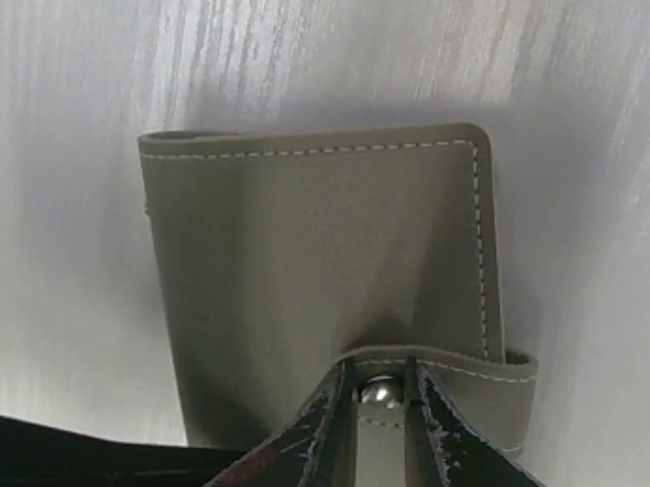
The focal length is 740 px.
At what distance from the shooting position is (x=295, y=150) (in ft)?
0.484

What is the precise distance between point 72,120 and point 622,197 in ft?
0.412

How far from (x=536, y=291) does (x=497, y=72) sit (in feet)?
0.146

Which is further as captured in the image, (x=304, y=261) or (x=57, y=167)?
(x=57, y=167)

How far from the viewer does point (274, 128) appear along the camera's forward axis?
0.160 m

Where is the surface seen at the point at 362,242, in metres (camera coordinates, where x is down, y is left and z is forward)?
(0.000, -0.008, 0.147)

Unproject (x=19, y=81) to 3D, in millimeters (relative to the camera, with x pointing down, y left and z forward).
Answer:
(-38, 72, 182)

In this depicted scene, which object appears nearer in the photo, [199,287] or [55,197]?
[199,287]

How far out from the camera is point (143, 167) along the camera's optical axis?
163 millimetres

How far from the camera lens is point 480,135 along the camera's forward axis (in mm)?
139

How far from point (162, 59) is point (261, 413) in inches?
3.18

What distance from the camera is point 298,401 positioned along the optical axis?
16.1 cm

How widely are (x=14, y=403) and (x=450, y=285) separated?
0.141m

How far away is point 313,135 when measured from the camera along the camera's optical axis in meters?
0.146

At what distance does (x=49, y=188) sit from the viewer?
18.9 centimetres

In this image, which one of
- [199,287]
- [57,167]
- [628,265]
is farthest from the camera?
[57,167]

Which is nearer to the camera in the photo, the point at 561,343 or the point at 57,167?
the point at 561,343

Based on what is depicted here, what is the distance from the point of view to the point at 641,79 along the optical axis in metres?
0.128

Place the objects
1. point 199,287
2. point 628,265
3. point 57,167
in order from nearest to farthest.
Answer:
1. point 628,265
2. point 199,287
3. point 57,167

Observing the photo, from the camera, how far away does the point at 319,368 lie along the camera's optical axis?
15.7 cm

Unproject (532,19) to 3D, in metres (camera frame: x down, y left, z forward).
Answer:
(-0.041, -0.038, 0.133)

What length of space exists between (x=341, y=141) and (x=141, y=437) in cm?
10.8

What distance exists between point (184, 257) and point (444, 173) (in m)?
0.060
